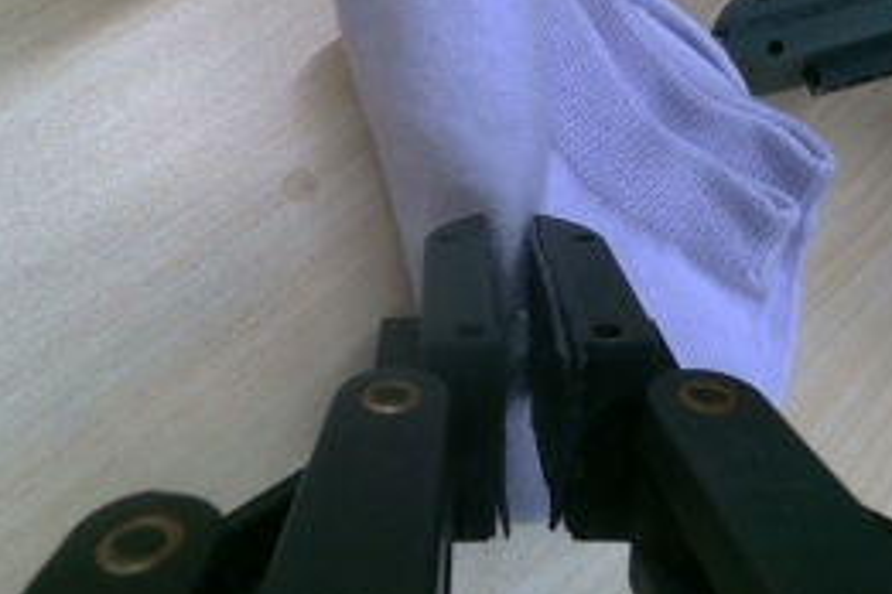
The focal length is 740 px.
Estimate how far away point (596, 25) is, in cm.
12.3
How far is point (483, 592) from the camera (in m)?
0.139
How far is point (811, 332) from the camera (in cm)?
18.0
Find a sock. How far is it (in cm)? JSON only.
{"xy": [633, 148], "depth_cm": 12.2}
